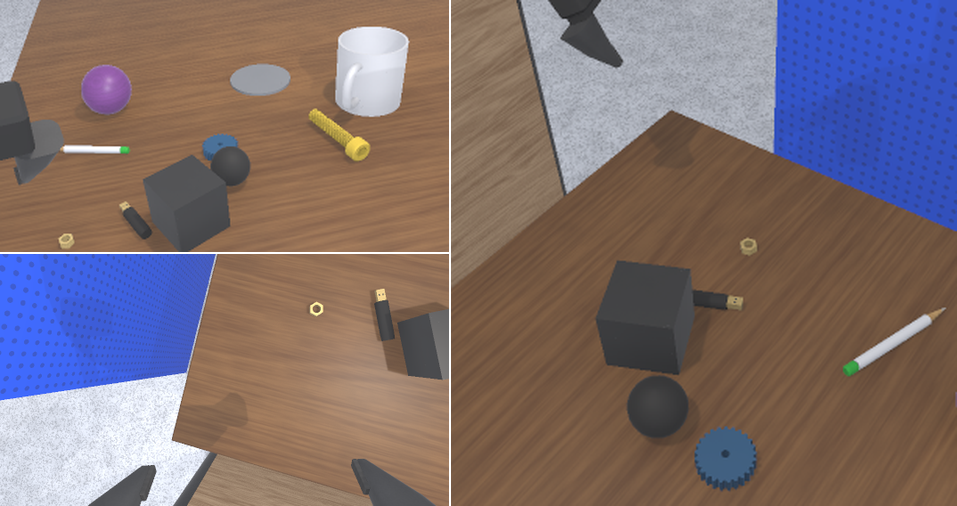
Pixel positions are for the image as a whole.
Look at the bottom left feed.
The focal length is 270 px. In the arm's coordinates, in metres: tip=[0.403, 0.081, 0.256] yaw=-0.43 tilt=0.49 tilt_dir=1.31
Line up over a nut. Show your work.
Nut: at (317, 305)
Going straight down, the gripper lands at: (264, 406)
Offset right in the picture ≈ 0.061 m
Offset up in the picture ≈ 0.107 m
Picture right, in the arm's axes = (cos(yaw), sin(yaw)) = (cos(-0.43), sin(-0.43)) = (0.909, -0.417)
Picture up, in the arm's axes = (-sin(yaw), cos(yaw)) = (0.417, 0.909)
Move = offset right × picture right + offset up × picture up = 0.061 × (0.909, -0.417) + 0.107 × (0.417, 0.909) = (0.100, 0.072) m
Target = tip + move = (0.403, 0.081) + (0.100, 0.072) = (0.503, 0.153) m
Length of the move = √(0.100² + 0.072²) = 0.123 m
Lined up already (within 0.02 m)? 0.123 ≥ 0.02, so no
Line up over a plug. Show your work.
Plug: at (383, 315)
Going straight down, the gripper lands at: (264, 406)
Offset right in the picture ≈ 0.124 m
Offset up in the picture ≈ 0.092 m
Picture right, in the arm's axes = (cos(yaw), sin(yaw)) = (cos(-0.43), sin(-0.43)) = (0.909, -0.417)
Picture up, in the arm's axes = (-sin(yaw), cos(yaw)) = (0.417, 0.909)
Move = offset right × picture right + offset up × picture up = 0.124 × (0.909, -0.417) + 0.092 × (0.417, 0.909) = (0.151, 0.032) m
Target = tip + move = (0.403, 0.081) + (0.151, 0.032) = (0.554, 0.113) m
Length of the move = √(0.151² + 0.032²) = 0.154 m
Lined up already (within 0.02 m)? 0.154 ≥ 0.02, so no
